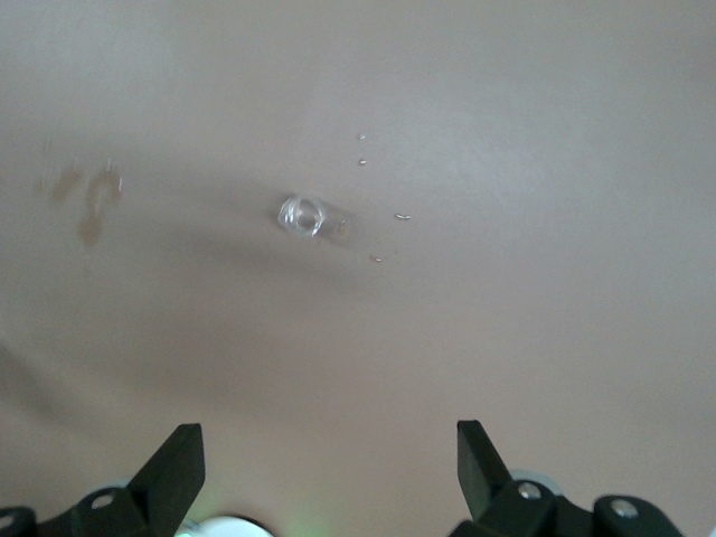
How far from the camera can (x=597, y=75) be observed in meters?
0.522

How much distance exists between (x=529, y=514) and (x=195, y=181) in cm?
57.1

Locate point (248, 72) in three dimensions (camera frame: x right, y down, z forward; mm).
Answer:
(-140, -249, 541)

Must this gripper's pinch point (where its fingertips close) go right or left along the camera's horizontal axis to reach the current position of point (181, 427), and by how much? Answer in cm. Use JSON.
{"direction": "left", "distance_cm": 5.1}

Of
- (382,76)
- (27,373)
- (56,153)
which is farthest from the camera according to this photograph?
(27,373)

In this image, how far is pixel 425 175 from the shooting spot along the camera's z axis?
0.559 m

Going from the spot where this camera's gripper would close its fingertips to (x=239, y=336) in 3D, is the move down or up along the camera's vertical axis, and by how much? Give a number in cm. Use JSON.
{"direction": "down", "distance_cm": 3.5}

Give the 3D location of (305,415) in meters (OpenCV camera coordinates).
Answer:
(-0.081, 0.216, 0.643)

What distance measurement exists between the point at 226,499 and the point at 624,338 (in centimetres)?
64.4

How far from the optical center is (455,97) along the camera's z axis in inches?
21.11

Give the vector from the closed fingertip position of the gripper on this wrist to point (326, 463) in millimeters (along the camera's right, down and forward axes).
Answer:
(-42, 236, 495)

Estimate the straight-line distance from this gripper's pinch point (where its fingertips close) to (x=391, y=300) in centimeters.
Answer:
43.8

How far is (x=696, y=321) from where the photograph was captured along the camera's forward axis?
0.580 m

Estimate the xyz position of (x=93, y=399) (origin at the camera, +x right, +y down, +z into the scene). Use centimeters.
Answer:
(-40.8, 19.8, 65.5)

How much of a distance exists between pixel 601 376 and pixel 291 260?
464mm

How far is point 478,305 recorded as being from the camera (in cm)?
59.3

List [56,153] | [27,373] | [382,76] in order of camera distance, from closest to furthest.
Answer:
[382,76] < [56,153] < [27,373]

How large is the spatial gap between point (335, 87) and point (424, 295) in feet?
0.966

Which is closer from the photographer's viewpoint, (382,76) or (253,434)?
(382,76)

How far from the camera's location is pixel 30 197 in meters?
0.590

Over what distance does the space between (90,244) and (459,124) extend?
527mm

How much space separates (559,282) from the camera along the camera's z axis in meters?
0.580

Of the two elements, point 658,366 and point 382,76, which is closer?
point 382,76

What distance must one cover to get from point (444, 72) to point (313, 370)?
0.436 metres

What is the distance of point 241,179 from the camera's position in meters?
0.572

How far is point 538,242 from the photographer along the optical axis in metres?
0.570

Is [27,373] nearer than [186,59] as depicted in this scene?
No
